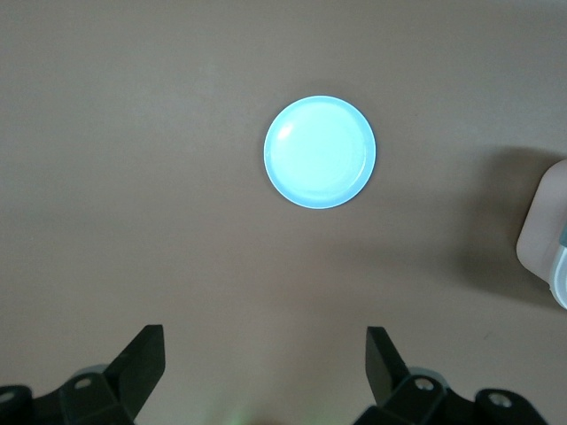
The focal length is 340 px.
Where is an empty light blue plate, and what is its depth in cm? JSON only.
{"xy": [319, 152], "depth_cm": 58.3}
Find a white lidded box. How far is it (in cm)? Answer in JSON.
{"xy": [546, 231], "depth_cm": 50.2}
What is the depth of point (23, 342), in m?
0.701
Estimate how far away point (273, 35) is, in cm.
55.9
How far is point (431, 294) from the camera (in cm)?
61.8
